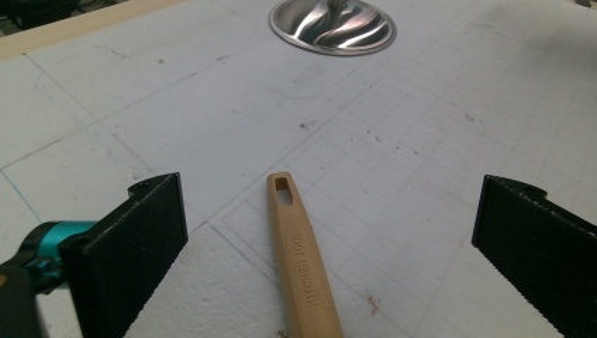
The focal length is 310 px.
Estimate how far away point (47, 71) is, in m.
0.26
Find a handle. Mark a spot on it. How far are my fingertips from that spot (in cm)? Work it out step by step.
Where the fingertips would meet: pixel (324, 189), depth ≈ 11.4 cm
Handle: pixel (306, 285), depth ≈ 14.4 cm
Forward = object depth − fingertip depth = 14.4 − 11.4 = 3.0 cm
Right of the fingertips ≈ -0.6 cm
Down from the fingertips ≈ 4.7 cm
Total distance = √(forward² + right² + down²) = √(3.0² + (-0.6)² + 4.7²) = 5.6 cm
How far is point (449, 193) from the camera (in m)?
0.21
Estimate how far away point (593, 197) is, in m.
0.21
